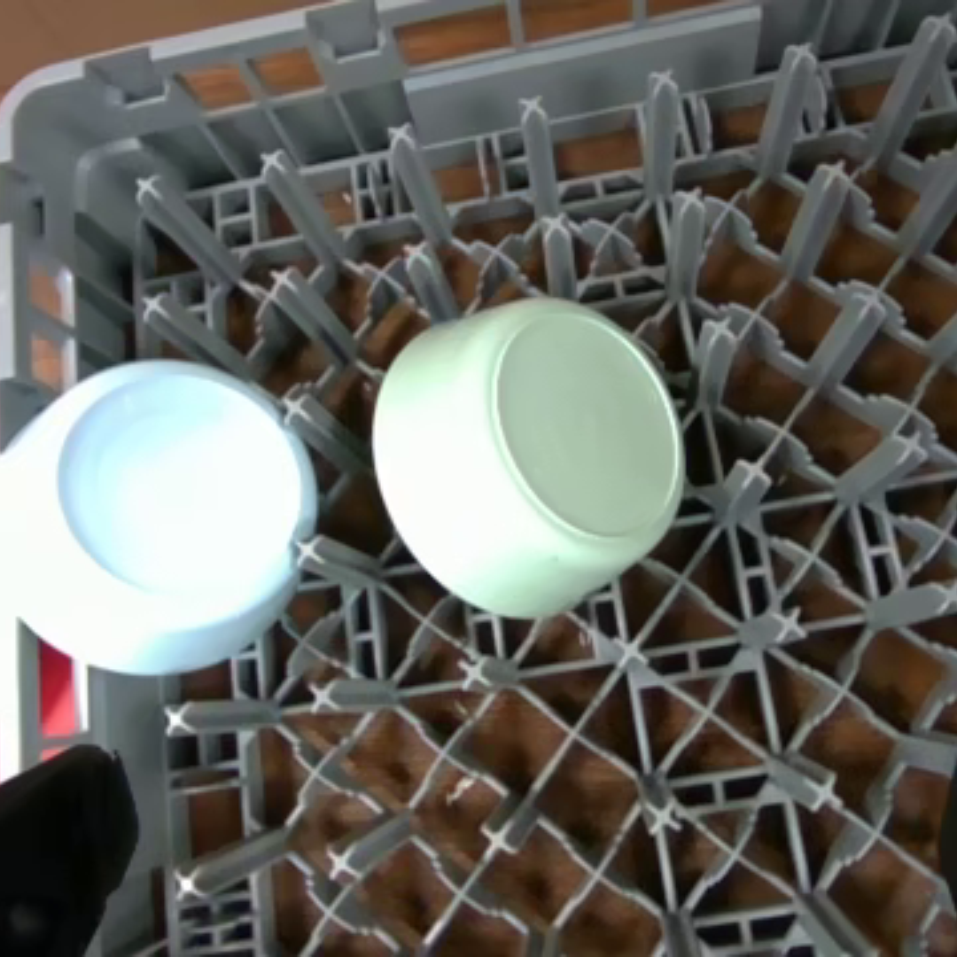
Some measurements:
> Still short of the grey rack @ (929, 546) after the jaws advance 10 cm straight ahead? (Y/N)
Y
> Find the left/right offset of the grey rack @ (929, 546) relative to the tips of the gripper. Report lengths in cm. Round it.
16 cm to the right
